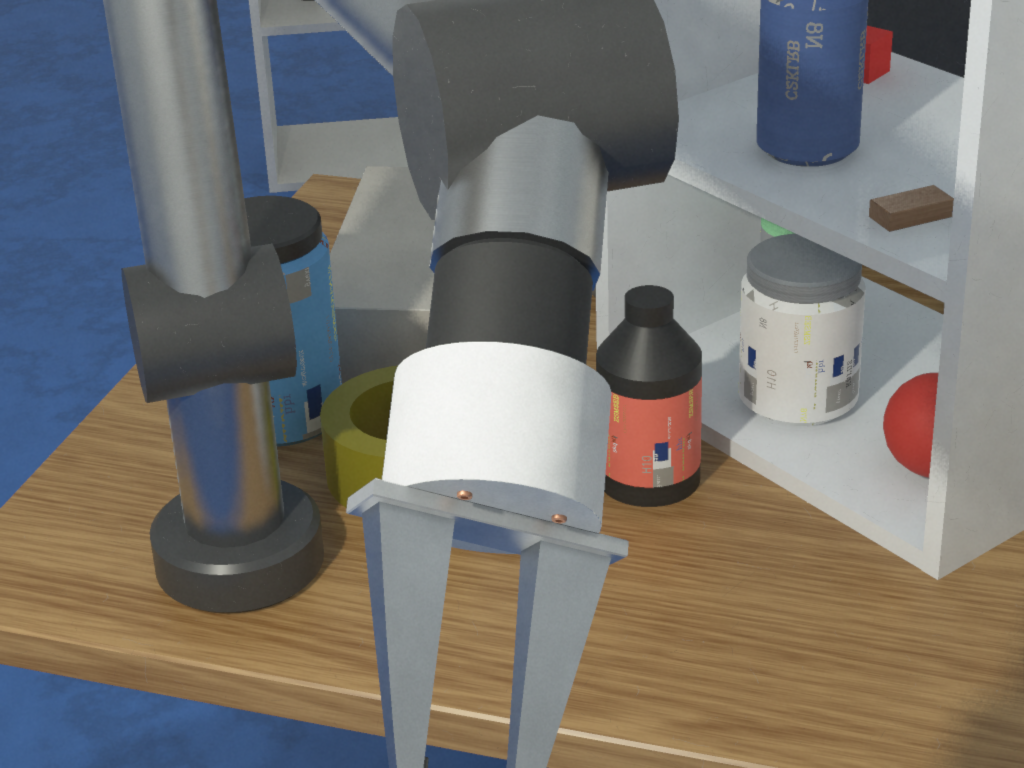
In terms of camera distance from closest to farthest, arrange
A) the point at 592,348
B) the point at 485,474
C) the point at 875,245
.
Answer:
the point at 485,474 < the point at 875,245 < the point at 592,348

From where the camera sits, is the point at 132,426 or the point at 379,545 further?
the point at 132,426

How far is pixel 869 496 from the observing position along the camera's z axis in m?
1.21

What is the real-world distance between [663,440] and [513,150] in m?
0.56

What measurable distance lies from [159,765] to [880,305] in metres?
1.05

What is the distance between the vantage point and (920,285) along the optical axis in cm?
108.3

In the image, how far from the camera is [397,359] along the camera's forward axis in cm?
135.4

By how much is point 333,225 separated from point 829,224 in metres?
0.56

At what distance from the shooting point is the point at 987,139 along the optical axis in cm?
101.6

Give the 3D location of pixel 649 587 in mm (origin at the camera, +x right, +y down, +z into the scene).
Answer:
(81, 120, 1159)

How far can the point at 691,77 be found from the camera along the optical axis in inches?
50.82

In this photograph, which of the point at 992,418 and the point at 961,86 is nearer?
the point at 992,418

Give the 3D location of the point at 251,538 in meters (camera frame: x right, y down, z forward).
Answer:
(-0.152, 0.090, 1.150)

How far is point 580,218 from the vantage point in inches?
26.30

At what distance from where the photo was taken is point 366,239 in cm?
142.5

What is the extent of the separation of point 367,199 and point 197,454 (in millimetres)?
412

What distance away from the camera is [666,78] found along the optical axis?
26.83 inches
